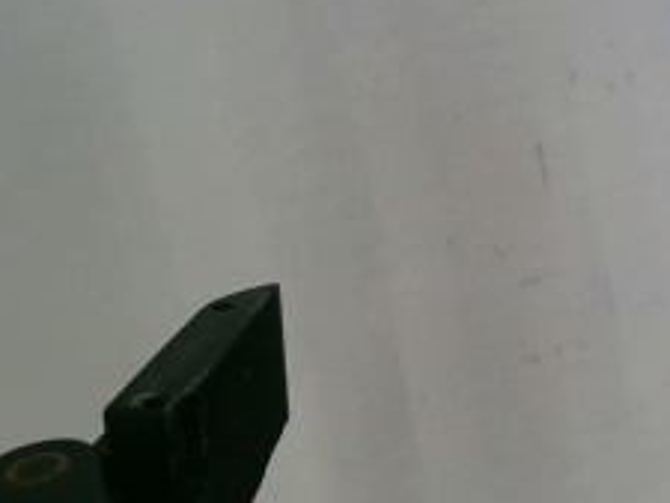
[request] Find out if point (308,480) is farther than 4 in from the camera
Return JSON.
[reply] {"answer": true}
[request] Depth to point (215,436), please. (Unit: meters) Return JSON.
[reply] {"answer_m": 0.078}
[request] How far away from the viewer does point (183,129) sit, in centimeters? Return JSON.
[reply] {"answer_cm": 20.3}
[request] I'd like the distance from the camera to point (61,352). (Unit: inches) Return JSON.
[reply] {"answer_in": 7.9}
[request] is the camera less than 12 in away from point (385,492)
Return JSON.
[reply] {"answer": true}
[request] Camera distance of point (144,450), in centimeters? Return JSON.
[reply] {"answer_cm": 7.0}
